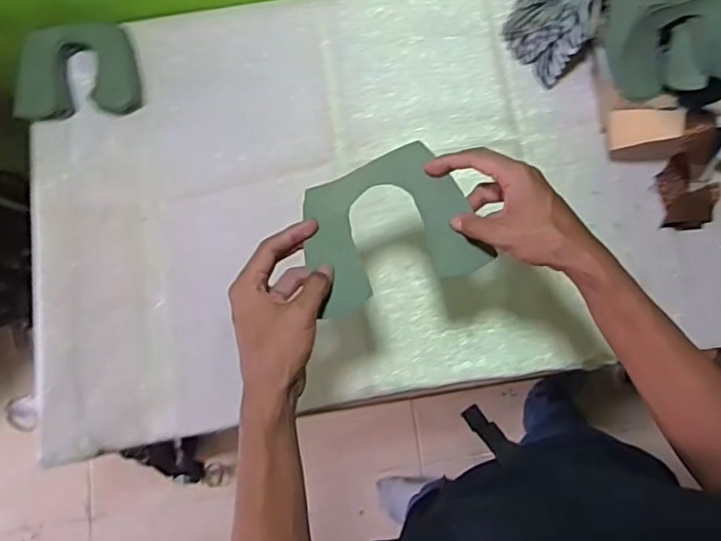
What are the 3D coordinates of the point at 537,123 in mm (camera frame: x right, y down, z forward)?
(258, -214, 820)

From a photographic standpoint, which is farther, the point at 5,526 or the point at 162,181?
the point at 5,526

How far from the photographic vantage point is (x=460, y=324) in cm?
79.5

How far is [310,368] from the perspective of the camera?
2.594 feet

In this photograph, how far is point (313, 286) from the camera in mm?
491

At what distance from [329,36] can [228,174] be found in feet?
0.82

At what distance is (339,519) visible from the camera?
1466 mm

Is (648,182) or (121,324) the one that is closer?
(648,182)

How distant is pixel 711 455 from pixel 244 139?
0.70m

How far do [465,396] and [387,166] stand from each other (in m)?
1.09

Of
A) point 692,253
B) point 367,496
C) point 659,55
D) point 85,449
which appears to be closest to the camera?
point 659,55

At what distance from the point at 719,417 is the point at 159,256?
28.75 inches

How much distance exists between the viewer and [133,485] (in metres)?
1.57

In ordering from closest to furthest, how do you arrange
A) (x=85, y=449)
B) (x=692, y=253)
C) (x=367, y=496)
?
(x=692, y=253), (x=85, y=449), (x=367, y=496)

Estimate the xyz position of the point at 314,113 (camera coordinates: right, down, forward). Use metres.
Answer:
(-0.062, -0.228, 0.861)

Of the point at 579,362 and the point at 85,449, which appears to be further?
the point at 85,449

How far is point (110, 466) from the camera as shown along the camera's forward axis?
158.9 centimetres

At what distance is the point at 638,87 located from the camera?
0.67 meters

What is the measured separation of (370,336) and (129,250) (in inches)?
14.29

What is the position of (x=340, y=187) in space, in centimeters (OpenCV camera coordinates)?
(-1.5, -7.6, 53.4)

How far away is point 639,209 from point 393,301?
0.36m

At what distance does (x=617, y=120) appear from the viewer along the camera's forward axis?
0.72 m

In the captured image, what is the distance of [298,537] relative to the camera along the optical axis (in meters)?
0.47
